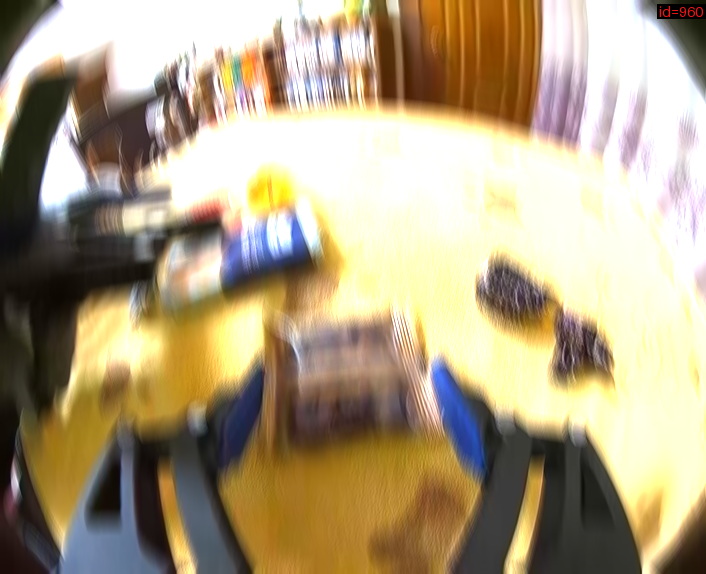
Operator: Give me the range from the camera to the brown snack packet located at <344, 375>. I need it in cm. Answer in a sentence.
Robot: The range from the camera to the brown snack packet located at <344, 375> is 11.0 centimetres.
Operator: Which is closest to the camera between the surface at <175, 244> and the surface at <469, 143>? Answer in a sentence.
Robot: Weighing the surface at <175, 244> against the surface at <469, 143> for camera distance, the nearer is the surface at <175, 244>.
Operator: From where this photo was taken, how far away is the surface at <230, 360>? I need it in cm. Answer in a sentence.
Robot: In this image, the depth of the surface at <230, 360> is roughly 13.5 centimetres.
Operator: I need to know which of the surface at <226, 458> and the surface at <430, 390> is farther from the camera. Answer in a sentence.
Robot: Of the surface at <226, 458> and the surface at <430, 390>, the camera is farther from the surface at <430, 390>.
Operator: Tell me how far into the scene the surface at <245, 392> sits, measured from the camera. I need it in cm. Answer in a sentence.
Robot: Seen from the camera, the surface at <245, 392> lies at a depth of 8.5 centimetres.
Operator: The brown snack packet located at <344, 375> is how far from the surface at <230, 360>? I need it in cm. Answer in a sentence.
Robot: distance from the surface at <230, 360> to the brown snack packet located at <344, 375> is roughly 6.8 centimetres
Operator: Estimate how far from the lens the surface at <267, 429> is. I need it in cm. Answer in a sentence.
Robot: The distance from the camera to the surface at <267, 429> comes out to 10.3 centimetres.
